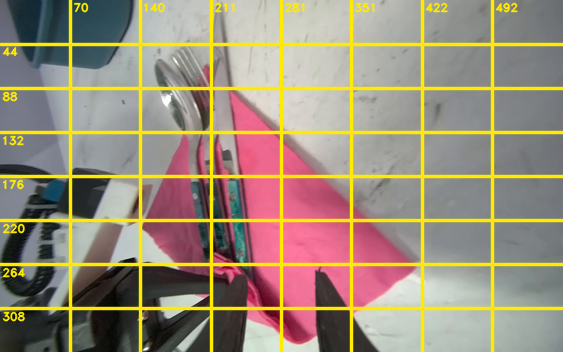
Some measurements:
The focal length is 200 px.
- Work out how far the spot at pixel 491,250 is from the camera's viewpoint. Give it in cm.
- 9.0 centimetres
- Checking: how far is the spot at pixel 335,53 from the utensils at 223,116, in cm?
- 9.2 centimetres
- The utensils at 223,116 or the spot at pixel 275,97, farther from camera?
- the utensils at 223,116
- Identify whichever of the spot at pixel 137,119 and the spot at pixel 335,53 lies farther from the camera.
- the spot at pixel 137,119
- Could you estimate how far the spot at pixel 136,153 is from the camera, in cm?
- 26.3 centimetres
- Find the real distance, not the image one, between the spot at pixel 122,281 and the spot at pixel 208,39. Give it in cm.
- 18.8 centimetres
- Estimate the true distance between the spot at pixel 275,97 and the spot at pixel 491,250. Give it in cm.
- 13.6 centimetres
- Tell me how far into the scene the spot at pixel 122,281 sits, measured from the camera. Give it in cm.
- 14.8 centimetres
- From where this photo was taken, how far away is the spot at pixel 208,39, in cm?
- 16.1 centimetres
